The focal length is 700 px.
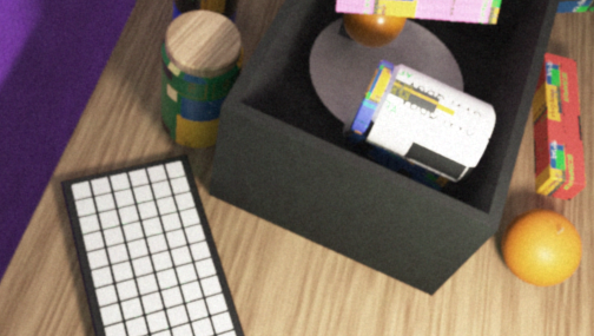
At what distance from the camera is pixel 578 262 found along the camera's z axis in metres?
0.721

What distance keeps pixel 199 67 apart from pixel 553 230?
1.289ft

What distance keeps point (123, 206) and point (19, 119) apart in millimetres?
375

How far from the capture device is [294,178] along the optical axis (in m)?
0.656

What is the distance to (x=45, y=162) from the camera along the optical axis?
1.169 m

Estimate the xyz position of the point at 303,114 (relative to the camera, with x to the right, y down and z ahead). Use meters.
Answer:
(0.008, -0.062, 0.819)

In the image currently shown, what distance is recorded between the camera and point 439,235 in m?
0.635

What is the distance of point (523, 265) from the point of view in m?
0.719

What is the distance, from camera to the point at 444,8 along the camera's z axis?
0.714m

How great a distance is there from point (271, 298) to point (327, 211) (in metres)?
0.108

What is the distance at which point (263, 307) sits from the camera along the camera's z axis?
0.702 metres

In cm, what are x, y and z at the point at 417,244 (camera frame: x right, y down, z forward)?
(11.5, 7.3, 66.4)

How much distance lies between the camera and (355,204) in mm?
650

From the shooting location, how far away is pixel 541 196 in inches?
32.46

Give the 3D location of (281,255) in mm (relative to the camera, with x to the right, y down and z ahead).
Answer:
(-16, 91, 732)
